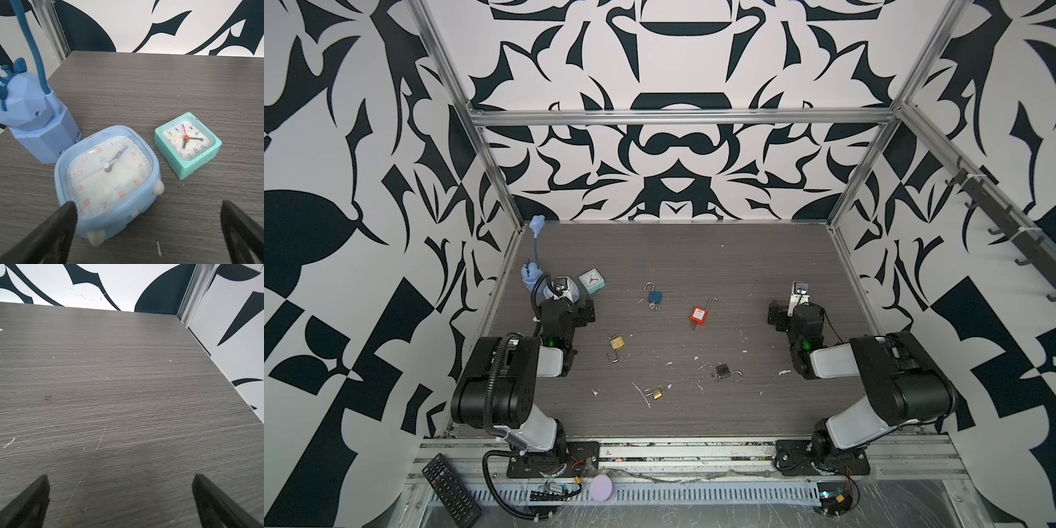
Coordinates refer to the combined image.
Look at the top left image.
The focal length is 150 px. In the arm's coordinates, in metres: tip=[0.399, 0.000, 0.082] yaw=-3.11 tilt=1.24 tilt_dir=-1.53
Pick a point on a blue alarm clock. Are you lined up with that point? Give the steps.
Blue alarm clock: pixel (106, 179)
Spot straight below the gripper: (146, 235)
Error right in the picture ≈ -0.036 m
Error up in the picture ≈ 0.034 m
Picture right, in the arm's axes = (cos(yaw), sin(yaw)) = (cos(-3.11), sin(-3.11)) = (-1.000, -0.032)
Picture up, in the arm's axes = (-sin(yaw), cos(yaw)) = (0.032, -1.000)
Move = error right · picture right + error up · picture up = -0.036 · (-1.000, -0.032) + 0.034 · (0.032, -1.000) = (0.037, -0.033) m
Target = tip + move = (0.399, 0.000) + (0.037, -0.033) = (0.436, -0.033) m
Distance to move = √(0.037² + (-0.033)²) = 0.050 m
Lined up (within 0.02 m)? 0.050 ≥ 0.02, so no
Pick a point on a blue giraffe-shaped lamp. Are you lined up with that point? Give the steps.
Blue giraffe-shaped lamp: pixel (32, 114)
Spot straight below the gripper: (146, 235)
Error right in the picture ≈ -0.109 m
Error up in the picture ≈ 0.078 m
Picture right, in the arm's axes = (cos(yaw), sin(yaw)) = (cos(-3.11), sin(-3.11)) = (-1.000, -0.032)
Picture up, in the arm's axes = (-sin(yaw), cos(yaw)) = (0.032, -1.000)
Move = error right · picture right + error up · picture up = -0.109 · (-1.000, -0.032) + 0.078 · (0.032, -1.000) = (0.111, -0.075) m
Target = tip + move = (0.399, 0.000) + (0.111, -0.075) = (0.510, -0.075) m
Distance to move = √(0.111² + (-0.075)²) = 0.134 m
Lined up (within 0.02 m)? 0.134 ≥ 0.02, so no
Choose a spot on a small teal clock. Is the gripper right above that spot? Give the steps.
Small teal clock: pixel (187, 144)
Spot straight below the gripper: (146, 235)
Error right in the picture ≈ 0.051 m
Error up in the picture ≈ 0.079 m
Picture right, in the arm's axes = (cos(yaw), sin(yaw)) = (cos(-3.11), sin(-3.11)) = (-1.000, -0.032)
Picture up, in the arm's axes = (-sin(yaw), cos(yaw)) = (0.032, -1.000)
Move = error right · picture right + error up · picture up = 0.051 · (-1.000, -0.032) + 0.079 · (0.032, -1.000) = (-0.048, -0.081) m
Target = tip + move = (0.399, 0.000) + (-0.048, -0.081) = (0.351, -0.081) m
Distance to move = √((-0.048)² + (-0.081)²) = 0.094 m
Lined up (within 0.02 m)? 0.094 ≥ 0.02, so no
